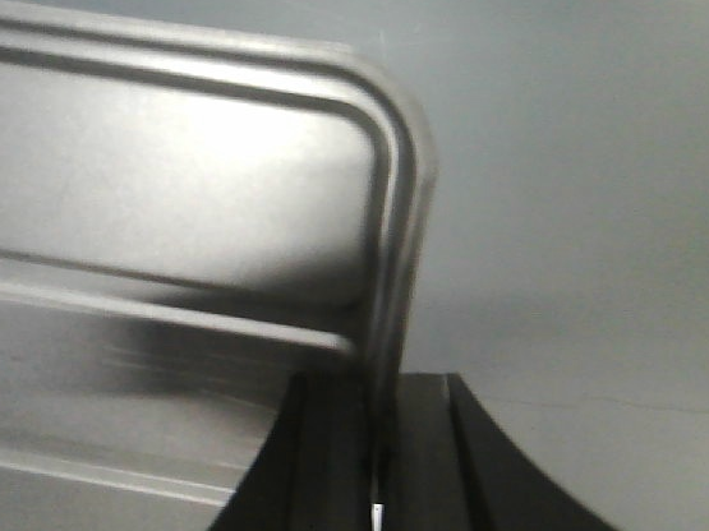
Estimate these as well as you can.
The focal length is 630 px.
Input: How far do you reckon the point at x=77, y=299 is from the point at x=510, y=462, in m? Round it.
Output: 0.09 m
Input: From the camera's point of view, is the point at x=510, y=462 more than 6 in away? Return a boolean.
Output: false
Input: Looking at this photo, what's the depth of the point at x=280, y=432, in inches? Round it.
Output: 4 in
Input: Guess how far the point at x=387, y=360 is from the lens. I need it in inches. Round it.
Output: 5 in
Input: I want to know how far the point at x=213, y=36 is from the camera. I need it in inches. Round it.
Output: 4 in
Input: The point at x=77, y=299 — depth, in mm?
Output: 128 mm
